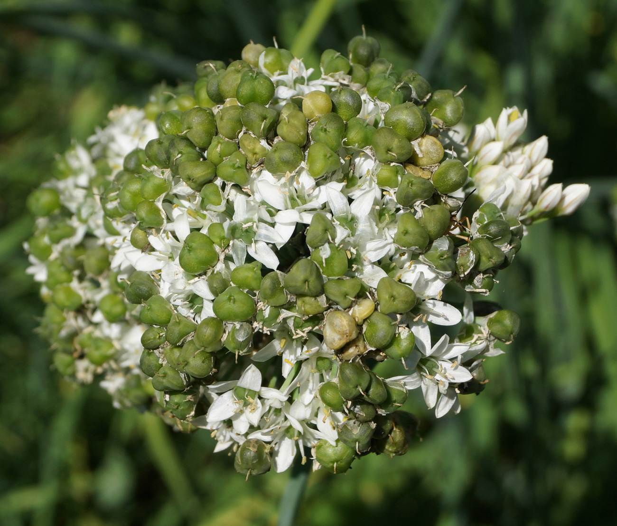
<question>The cluster of white flowers at <302, 239> width?</question>
<answer>The cluster of white flowers at <302, 239> is approximately 6.0 cm in width.</answer>
<question>At what distance from the camera does the green seed capsule at <390, 146> appear?</question>
<answer>Judging by eye, the green seed capsule at <390, 146> is 8.5 cm from the camera.</answer>
<question>depth of the cluster of white flowers at <302, 239></question>
<answer>The distance from the camera to the cluster of white flowers at <302, 239> is 9.1 cm.</answer>
